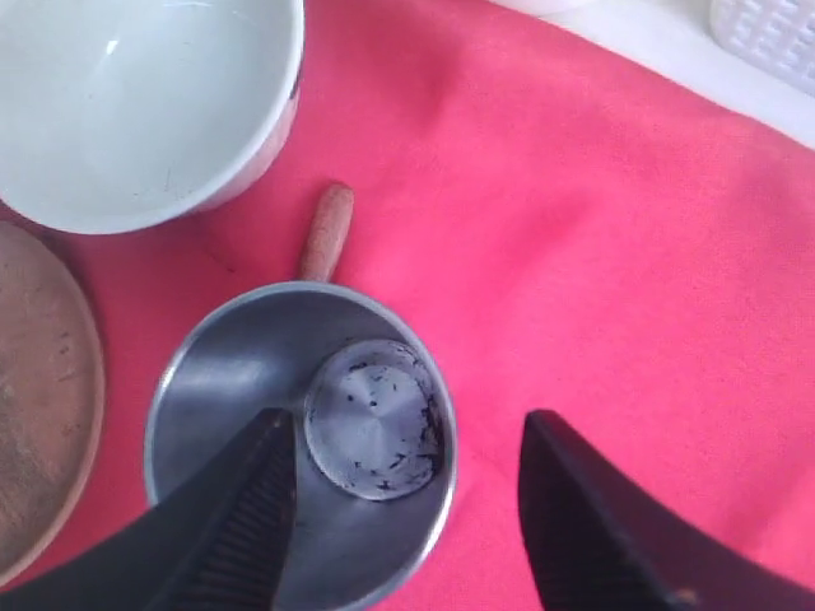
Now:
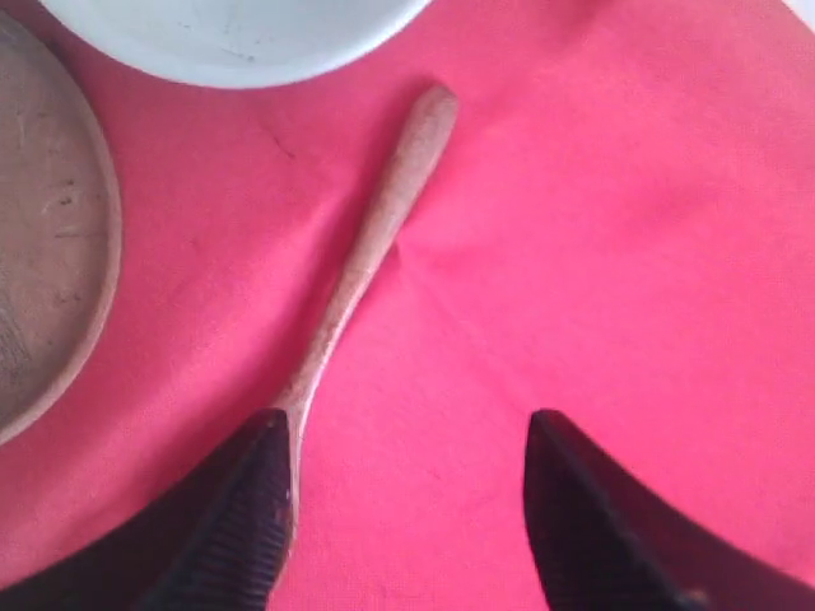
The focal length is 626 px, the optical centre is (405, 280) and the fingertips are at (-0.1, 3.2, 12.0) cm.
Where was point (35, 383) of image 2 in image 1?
[55, 504]
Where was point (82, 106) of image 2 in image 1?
[64, 274]
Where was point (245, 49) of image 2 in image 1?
[179, 195]
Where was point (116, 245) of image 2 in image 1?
[99, 375]
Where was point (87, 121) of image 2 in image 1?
[68, 285]
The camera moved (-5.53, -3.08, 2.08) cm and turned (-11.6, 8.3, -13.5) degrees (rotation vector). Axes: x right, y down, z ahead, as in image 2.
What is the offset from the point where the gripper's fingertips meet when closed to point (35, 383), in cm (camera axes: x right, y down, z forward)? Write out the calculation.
Same point in image 1: (55, 504)
Lens distortion: small
Without the rotation = (55, 504) rotated by (11.6, -8.3, 13.5) degrees = (-90, 283)
Disparity in x = -90 − 35 = -125 px
Pixels from centre = -90 − 405 = -495 px
Depth = (focal length × move right − pixels from centre × move ahead) / disparity = (626 × (-5.53) − (-495) × 2.08) / (-125) = (-3461.78 − (-1029.6)) / (-125) = -2432.18 / (-125) = 19.5 cm
Right of the camera ≈ -11.4 cm
Down from the camera ≈ 3.2 cm
From the fingertips = (right, down, depth) − fingertips = (-11.4, 3.2, 19.5) − (-0.1, 3.2, 12.0) = (-11.3, 0.0, 7.5) cm
Is that point where the fingertips would close? no
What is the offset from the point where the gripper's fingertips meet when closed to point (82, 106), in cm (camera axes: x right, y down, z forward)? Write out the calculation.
Same point in image 1: (64, 274)
Lens distortion: small
Without the rotation = (64, 274) rotated by (11.6, -8.3, 13.5) degrees = (-52, 36)
Disparity in x = -52 − 82 = -134 px
Pixels from centre = -52 − 405 = -457 px
Depth = (focal length × move right − pixels from centre × move ahead) / disparity = (626 × (-5.53) − (-457) × 2.08) / (-134) = (-3461.78 − (-950.56)) / (-134) = -2511.22 / (-134) = 18.7 cm
Right of the camera = (x − centre x) × depth / focal length = (82 − 405) × 18.7 / 626 = -9.6 cm
Down from the camera = (y − centre y) × depth / focal length = (106 − 280) × 18.7 / 626 = -5.2 cm
From the fingertips = (right, down, depth) − fingertips = (-9.6, -5.2, 18.7) − (-0.1, 3.2, 12.0) = (-9.5, -8.4, 6.7) cm
Is that point where the fingertips would close? no
